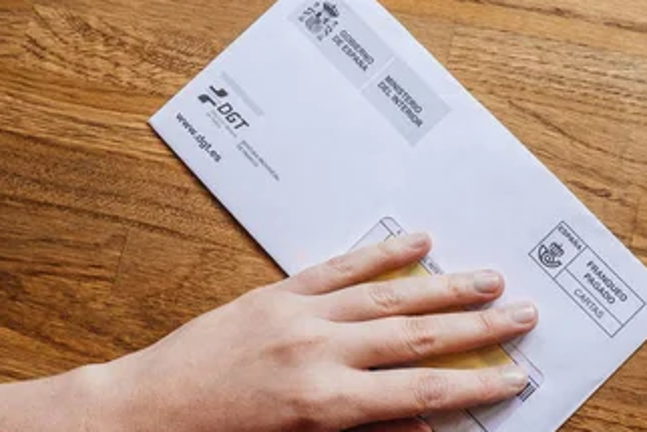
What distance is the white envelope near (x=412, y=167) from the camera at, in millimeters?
706
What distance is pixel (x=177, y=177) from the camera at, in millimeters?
713
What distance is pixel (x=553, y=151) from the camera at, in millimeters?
698
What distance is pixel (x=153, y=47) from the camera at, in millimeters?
718
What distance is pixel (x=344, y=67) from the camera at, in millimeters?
715
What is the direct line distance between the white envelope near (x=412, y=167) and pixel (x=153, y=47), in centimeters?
12.8
